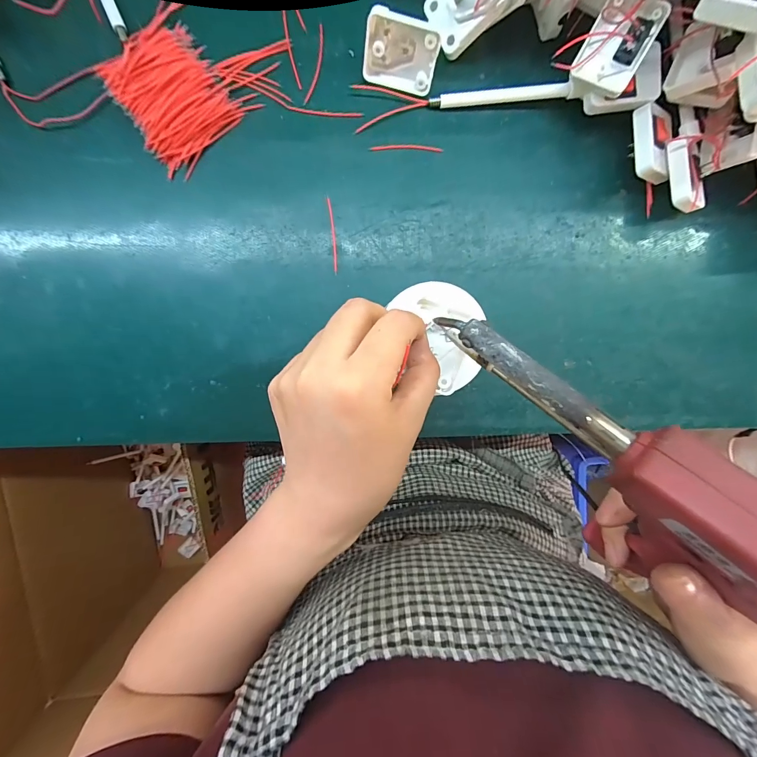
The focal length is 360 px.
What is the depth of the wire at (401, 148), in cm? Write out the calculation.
Opposite edges: (370, 147), (442, 149)
Actual span ~ 5.2 cm
Span in the image = sqrt((442 - 370)**2 + (149 - 147)**2) = 72 px
Distance from the camera = focal length * actual span / span in the image = 360 * 5.2 / 72 = 26.0 cm
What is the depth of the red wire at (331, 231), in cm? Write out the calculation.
Opposite edges: (329, 197), (336, 273)
Actual span ~ 5.7 cm
Span in the image = sqrt((336 - 329)**2 + (273 - 197)**2) = 76 px
Distance from the camera = focal length * actual span / span in the image = 360 * 5.7 / 76 = 27.0 cm
